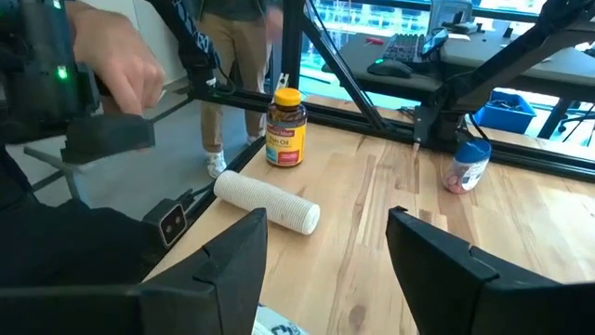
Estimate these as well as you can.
Sliding the yellow lid toward the blue-capped bottle at [461, 176]? Push it left or right, as the camera sees it? Answer: Right.
Ranking the objects by how close they appear to the image's bottom edge, closest first, does the yellow lid rank above the white roll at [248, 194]? Answer: No.
Counting the blue-capped bottle at [461, 176] and the white roll, how many lie further right in the image than the white roll: none or one? Answer: One.
